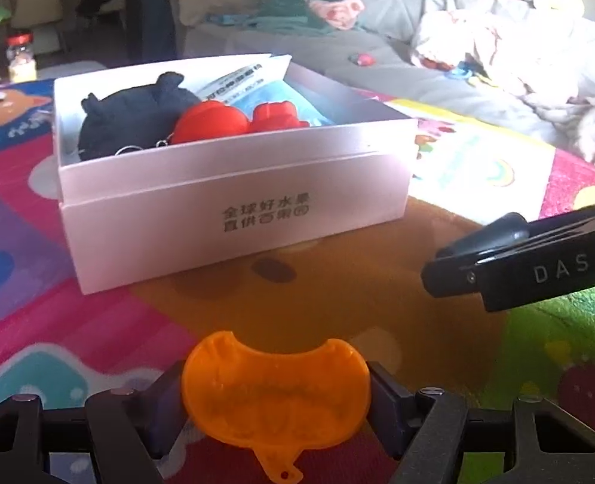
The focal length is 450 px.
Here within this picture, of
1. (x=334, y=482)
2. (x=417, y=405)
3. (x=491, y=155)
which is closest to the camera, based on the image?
(x=417, y=405)

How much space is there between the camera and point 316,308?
20.7 cm

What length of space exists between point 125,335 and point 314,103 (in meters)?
0.193

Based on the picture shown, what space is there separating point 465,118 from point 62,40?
4.042 metres

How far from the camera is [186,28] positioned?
1.798 meters

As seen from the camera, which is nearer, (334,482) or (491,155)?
(334,482)

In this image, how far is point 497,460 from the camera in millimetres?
138

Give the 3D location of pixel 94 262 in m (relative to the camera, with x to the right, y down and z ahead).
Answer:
(-0.093, 0.009, 0.190)

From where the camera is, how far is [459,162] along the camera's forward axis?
1.206 feet

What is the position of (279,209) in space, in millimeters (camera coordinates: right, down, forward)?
(-9, -17, 228)

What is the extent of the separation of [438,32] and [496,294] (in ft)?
3.983

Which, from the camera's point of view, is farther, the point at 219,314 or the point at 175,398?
the point at 219,314

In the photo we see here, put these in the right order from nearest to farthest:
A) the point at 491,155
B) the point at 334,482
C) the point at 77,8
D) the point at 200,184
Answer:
the point at 334,482
the point at 200,184
the point at 491,155
the point at 77,8

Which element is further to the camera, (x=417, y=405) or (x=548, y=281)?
(x=548, y=281)

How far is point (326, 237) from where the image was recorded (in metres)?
0.257

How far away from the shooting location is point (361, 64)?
1135 mm

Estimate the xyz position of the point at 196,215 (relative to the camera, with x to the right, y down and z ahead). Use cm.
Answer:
(-4.7, -1.3, 20.6)

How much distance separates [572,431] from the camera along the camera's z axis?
0.244ft

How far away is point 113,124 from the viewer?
0.245 metres

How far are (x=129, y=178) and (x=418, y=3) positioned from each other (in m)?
1.666

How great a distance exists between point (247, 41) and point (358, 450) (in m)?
1.518

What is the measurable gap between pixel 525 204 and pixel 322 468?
27.5cm

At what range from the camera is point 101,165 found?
0.172 metres
